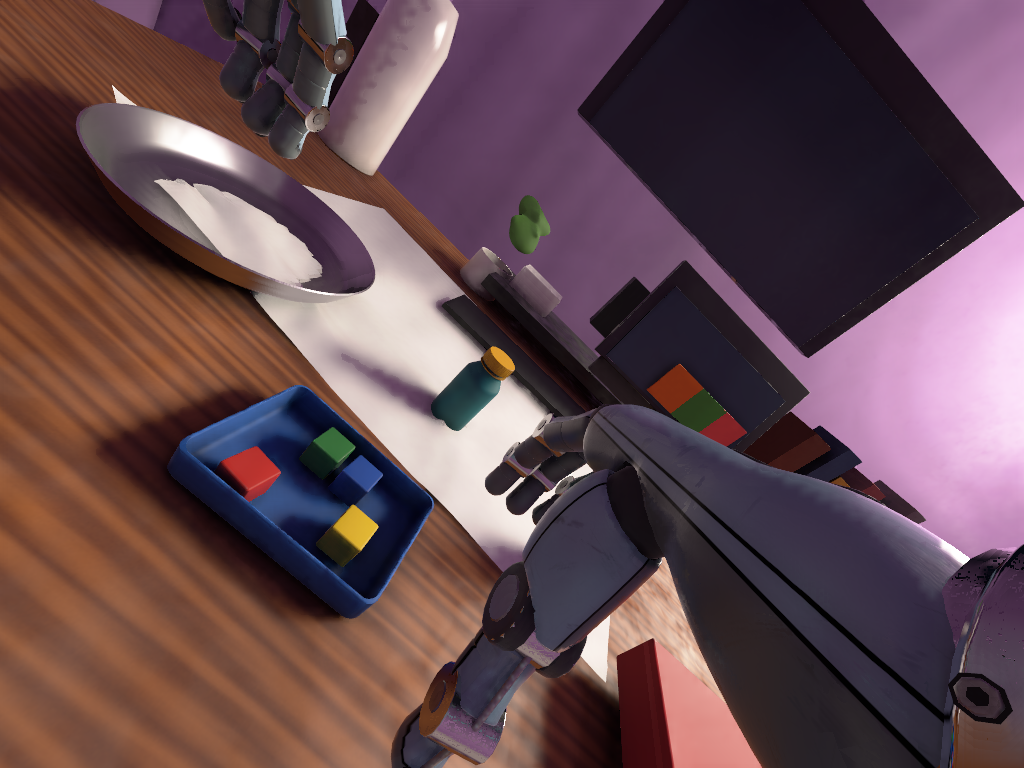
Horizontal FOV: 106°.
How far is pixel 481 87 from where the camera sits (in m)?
1.428

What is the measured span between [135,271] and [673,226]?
154.4 cm

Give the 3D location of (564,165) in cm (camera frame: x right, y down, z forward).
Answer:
(19.9, -82.8, 146.1)

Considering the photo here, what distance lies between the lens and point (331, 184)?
83.0 centimetres

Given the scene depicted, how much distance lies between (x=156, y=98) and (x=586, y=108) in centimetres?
80.2

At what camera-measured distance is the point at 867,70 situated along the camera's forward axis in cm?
78.4

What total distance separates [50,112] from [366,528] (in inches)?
21.94

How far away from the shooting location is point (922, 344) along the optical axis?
1432 mm

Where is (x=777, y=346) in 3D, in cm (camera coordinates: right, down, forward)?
(105.3, -14.9, 153.0)

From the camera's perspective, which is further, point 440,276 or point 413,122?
point 413,122

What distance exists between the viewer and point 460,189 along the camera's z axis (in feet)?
5.120

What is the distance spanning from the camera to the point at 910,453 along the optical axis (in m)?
1.568

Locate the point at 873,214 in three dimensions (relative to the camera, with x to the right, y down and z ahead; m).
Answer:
(0.803, -0.377, 0.857)

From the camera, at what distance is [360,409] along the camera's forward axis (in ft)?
1.410

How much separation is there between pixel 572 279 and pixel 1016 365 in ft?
5.354

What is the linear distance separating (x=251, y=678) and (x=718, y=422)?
892 mm

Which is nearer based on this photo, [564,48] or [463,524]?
[463,524]

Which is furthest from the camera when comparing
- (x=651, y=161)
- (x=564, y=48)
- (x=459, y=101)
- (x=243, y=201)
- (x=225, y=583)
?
(x=459, y=101)

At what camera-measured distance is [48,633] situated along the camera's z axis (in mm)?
183

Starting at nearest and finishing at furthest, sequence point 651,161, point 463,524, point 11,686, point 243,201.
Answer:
point 11,686, point 463,524, point 243,201, point 651,161

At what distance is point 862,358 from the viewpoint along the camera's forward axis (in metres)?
1.486

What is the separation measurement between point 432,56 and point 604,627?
3.928 feet
